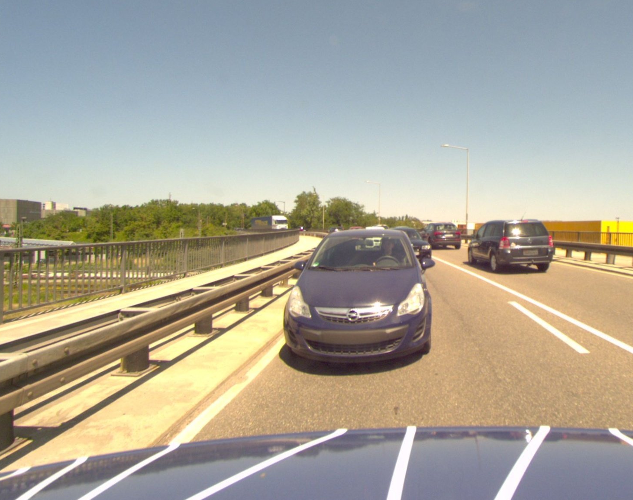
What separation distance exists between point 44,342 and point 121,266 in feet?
8.74

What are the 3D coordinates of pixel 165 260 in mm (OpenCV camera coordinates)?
(-3247, 211, 10075)

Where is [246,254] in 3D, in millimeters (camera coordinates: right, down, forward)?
(-2349, 148, 15524)

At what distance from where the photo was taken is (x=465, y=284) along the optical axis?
33.3 ft

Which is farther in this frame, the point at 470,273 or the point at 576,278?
the point at 470,273

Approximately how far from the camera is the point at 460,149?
33786 mm

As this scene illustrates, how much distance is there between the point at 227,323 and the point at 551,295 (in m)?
6.61

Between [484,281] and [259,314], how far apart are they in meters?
6.34

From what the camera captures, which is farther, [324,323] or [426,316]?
[426,316]

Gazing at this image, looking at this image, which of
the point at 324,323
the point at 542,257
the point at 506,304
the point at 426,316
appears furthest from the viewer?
the point at 542,257

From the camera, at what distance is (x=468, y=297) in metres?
8.40

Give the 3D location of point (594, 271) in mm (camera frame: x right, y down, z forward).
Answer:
(8631, 729, 10685)

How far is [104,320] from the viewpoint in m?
7.22

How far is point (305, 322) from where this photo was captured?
4.21 metres

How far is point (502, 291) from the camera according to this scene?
28.7ft

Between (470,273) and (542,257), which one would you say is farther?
(470,273)

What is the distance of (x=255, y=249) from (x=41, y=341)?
415 inches

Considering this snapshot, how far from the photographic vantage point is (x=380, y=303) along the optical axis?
422 cm

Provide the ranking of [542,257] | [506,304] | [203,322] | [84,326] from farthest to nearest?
[542,257] → [506,304] → [84,326] → [203,322]

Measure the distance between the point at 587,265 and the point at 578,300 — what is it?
20.3 ft

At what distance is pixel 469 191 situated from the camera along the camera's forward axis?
3406 centimetres

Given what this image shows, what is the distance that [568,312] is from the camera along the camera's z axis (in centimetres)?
637

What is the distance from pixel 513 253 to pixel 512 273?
2.66ft
